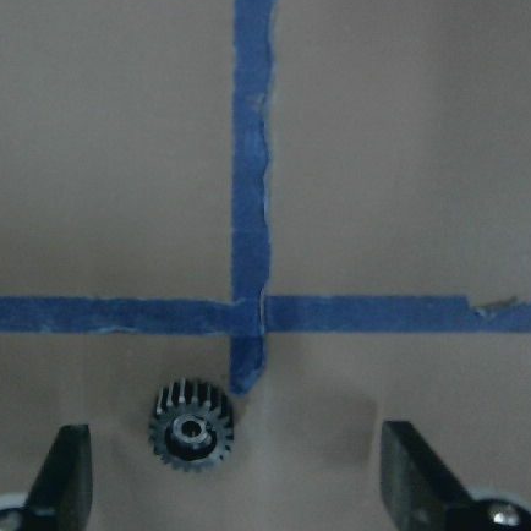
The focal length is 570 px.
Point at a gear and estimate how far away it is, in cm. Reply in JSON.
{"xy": [192, 436], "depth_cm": 14.8}
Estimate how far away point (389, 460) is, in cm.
14.1
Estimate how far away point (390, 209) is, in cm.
13.9
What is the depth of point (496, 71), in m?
0.131
